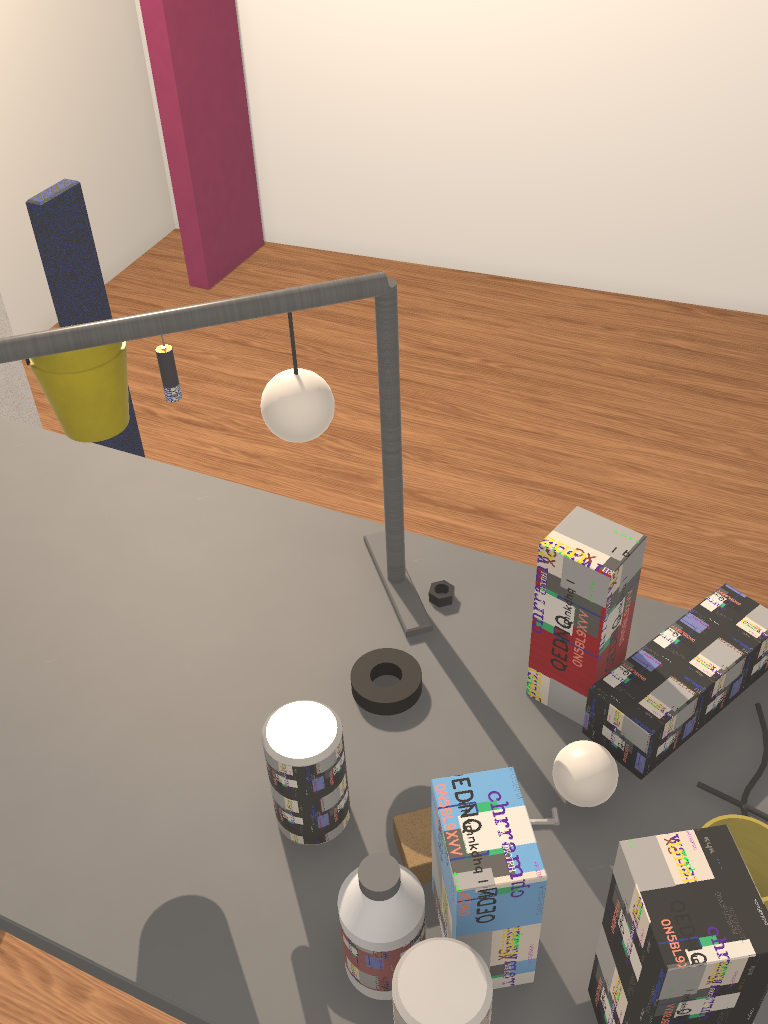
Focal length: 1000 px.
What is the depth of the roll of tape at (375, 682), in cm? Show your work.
Real size ~ 6.9 cm
Endpoints: (351, 682), (421, 682)
Apparent size = 421 - 351 = 70 px
Distance from the camera = focal length * real size / apparent size = 1000 * 6.9 / 70 = 98.6 cm
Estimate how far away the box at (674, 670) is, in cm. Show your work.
Real size ~ 9.3 cm
Endpoints: (650, 642), (714, 716)
Apparent size = sqrt((714 - 650)**2 + (716 - 642)**2) = 98 px
Distance from the camera = focal length * real size / apparent size = 1000 * 9.3 / 98 = 94.9 cm
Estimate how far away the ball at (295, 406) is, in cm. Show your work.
Real size ~ 6.7 cm
Endpoints: (271, 431), (323, 379)
Apparent size = sqrt((323 - 271)**2 + (431 - 379)**2) = 74 px
Distance from the camera = focal length * real size / apparent size = 1000 * 6.7 / 74 = 90.5 cm
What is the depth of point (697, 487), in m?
2.611
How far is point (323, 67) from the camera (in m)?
3.315
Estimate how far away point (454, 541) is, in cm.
248.4
